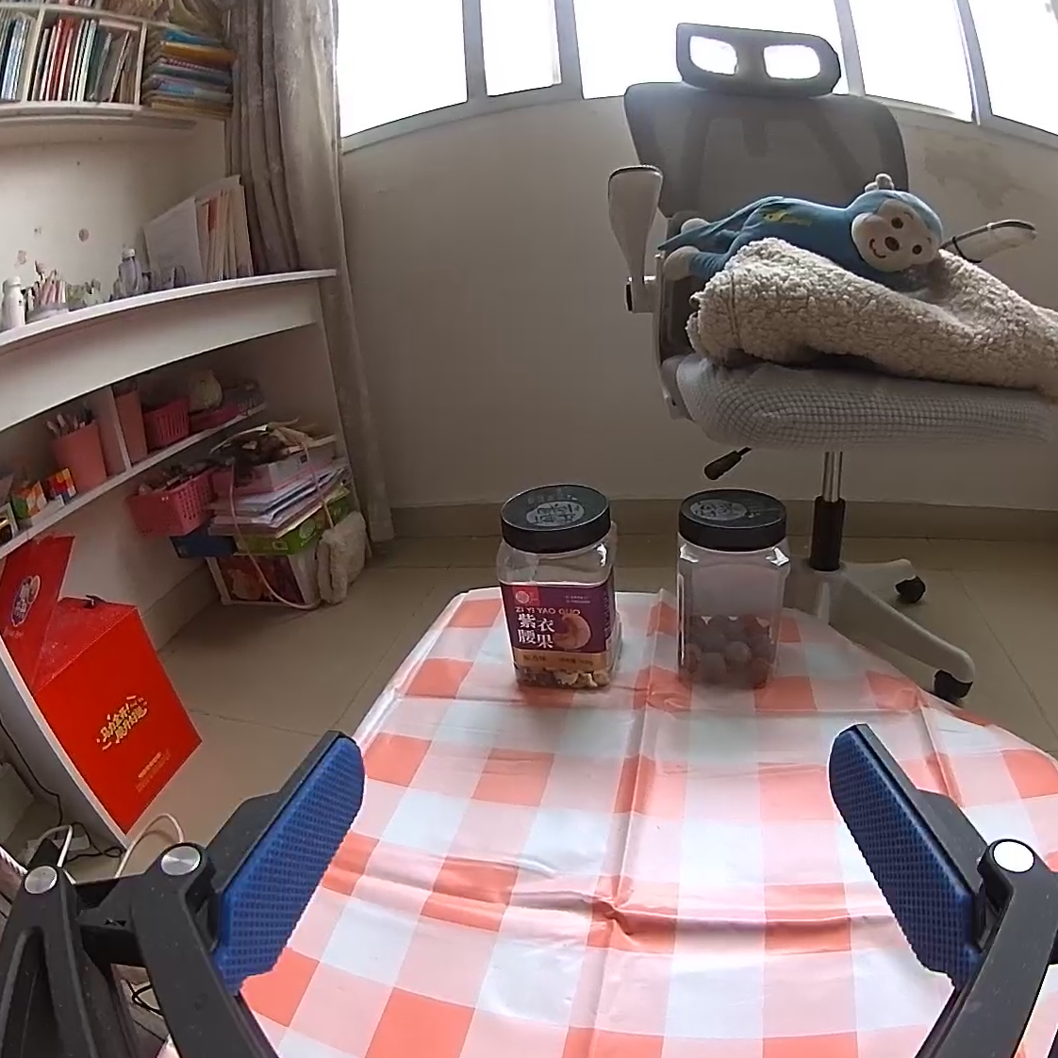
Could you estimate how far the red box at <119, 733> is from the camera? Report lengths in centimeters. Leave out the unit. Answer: 66.2
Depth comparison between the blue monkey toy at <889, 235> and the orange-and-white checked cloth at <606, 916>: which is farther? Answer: blue monkey toy
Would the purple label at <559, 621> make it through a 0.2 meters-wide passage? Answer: yep
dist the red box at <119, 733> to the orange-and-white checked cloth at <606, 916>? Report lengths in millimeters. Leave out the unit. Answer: 832
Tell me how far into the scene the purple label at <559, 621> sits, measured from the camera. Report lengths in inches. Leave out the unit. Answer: 19.6
